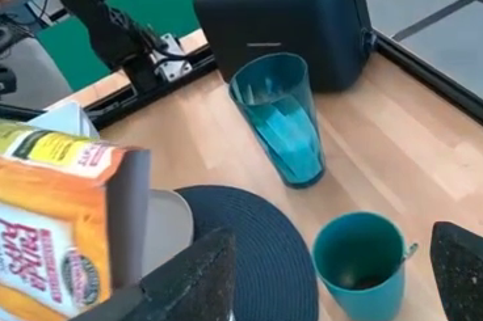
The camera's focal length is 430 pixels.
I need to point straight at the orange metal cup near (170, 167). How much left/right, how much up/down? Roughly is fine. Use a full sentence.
I can't find the orange metal cup in this picture.
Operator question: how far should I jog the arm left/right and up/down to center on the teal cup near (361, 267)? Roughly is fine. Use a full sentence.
For a straight-on approach to the teal cup near (361, 267), shift the end effector 2 inches to the right and 7 inches down.
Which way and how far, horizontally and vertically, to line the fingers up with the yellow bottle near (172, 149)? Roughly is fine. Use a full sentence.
No yellow bottle in view, so I can't say.
